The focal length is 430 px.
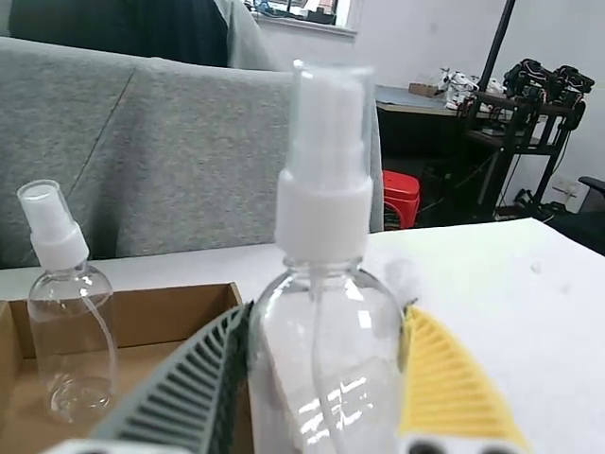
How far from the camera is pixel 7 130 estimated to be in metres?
0.37

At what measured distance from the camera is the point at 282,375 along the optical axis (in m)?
0.10

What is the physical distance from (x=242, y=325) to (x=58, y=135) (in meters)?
0.36

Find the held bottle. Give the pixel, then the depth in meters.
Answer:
[326,378], 0.099 meters

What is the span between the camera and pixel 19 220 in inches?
16.24

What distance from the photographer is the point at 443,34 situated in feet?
7.78

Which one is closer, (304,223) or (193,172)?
(304,223)

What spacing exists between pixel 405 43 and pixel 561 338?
2.27m

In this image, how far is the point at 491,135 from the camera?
5.783 feet

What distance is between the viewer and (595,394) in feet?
1.09

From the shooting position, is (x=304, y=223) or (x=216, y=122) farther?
(x=216, y=122)

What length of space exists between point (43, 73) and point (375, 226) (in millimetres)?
405

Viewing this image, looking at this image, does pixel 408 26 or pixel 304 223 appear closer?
pixel 304 223

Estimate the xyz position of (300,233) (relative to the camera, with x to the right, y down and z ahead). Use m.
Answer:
(-0.001, 0.001, 0.092)

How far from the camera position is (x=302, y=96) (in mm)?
84

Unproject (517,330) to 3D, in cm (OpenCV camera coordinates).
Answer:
(20.2, 9.6, 40.5)

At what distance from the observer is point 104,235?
45.4 centimetres

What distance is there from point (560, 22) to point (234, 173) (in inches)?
98.04
